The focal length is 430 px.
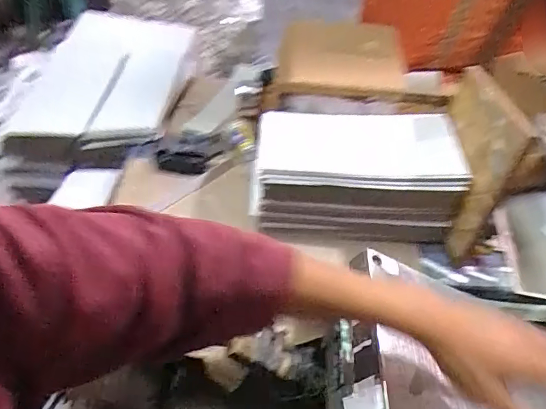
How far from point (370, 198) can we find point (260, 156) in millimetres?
295

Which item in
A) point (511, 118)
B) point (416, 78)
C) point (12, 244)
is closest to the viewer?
point (12, 244)

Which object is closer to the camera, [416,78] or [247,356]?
[247,356]

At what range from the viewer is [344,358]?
0.614 meters

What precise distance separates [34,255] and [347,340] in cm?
48.8

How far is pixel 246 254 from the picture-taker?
36.7 cm

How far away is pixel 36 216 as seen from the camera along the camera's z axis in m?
0.276

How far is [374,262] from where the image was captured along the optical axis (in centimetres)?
50.8

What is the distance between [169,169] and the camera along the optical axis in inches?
38.43

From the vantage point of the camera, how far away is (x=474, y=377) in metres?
0.348

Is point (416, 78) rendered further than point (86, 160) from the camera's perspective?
Yes

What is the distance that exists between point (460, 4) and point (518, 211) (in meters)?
1.776

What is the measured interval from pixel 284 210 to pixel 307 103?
0.232m

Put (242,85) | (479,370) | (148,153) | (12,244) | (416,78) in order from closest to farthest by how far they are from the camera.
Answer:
1. (12,244)
2. (479,370)
3. (148,153)
4. (242,85)
5. (416,78)

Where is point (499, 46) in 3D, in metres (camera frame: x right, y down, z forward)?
(1.260, -0.877, 2.346)

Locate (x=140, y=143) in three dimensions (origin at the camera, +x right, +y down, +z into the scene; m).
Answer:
(-0.304, -0.141, 0.994)

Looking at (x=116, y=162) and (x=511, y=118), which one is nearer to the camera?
(x=511, y=118)

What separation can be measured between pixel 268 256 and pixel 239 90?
2.762ft

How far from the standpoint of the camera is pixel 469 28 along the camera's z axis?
2.245 metres

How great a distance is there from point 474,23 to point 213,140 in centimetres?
191.6

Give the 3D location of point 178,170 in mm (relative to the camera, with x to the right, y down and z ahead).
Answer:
(-213, -77, 971)

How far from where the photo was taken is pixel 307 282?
368 mm

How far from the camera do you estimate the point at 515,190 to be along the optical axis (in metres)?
0.946
